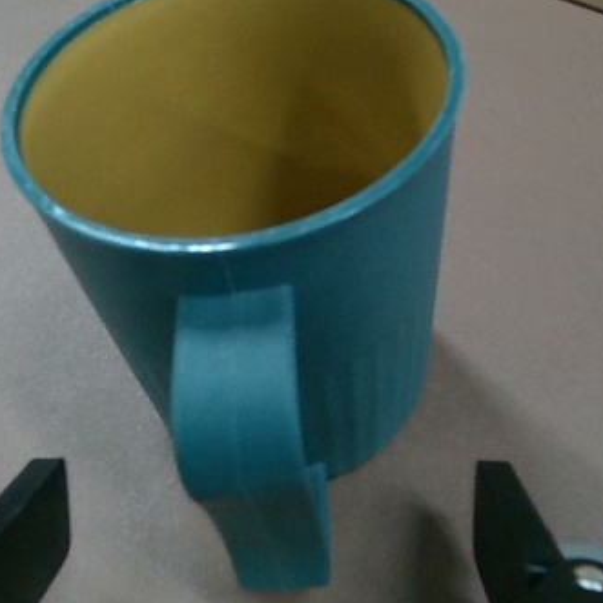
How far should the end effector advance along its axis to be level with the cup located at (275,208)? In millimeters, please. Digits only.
33
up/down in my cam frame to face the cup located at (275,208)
up
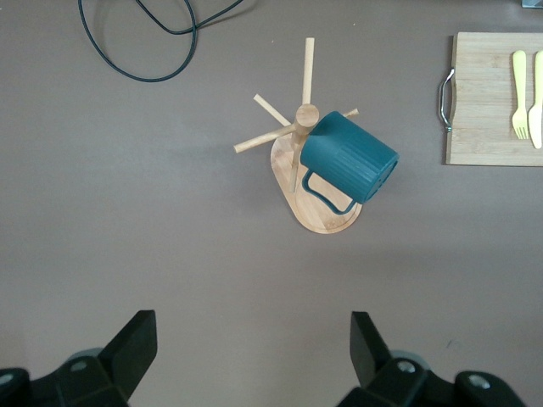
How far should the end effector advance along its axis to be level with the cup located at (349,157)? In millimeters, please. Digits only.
227
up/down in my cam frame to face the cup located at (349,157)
up
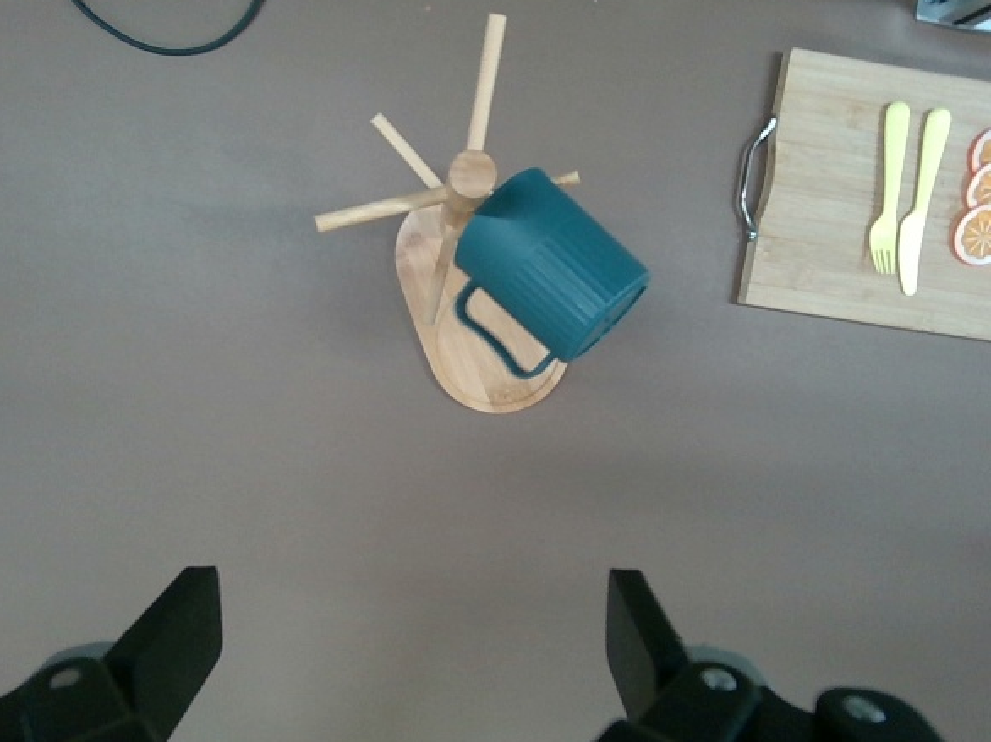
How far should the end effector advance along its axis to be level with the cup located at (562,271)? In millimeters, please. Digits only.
220
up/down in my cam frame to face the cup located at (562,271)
up
